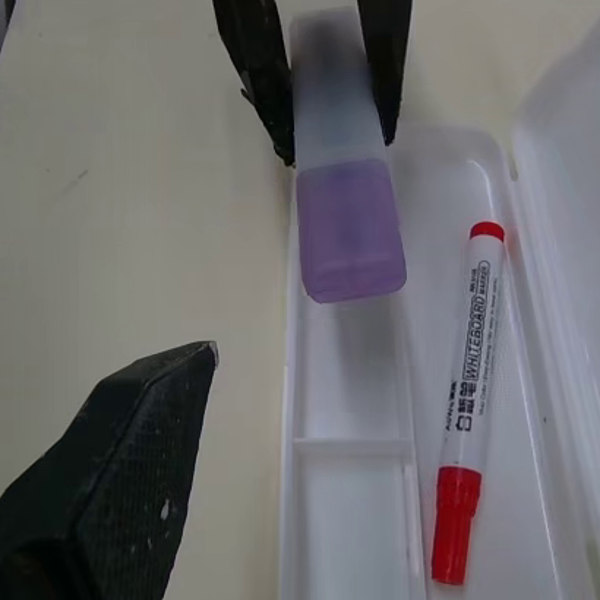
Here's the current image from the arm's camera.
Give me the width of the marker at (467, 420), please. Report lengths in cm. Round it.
Probably around 1 cm.
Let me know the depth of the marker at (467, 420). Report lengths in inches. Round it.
It's about 7 in away.
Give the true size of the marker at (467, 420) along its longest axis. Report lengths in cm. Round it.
Roughly 13 cm at its longest.
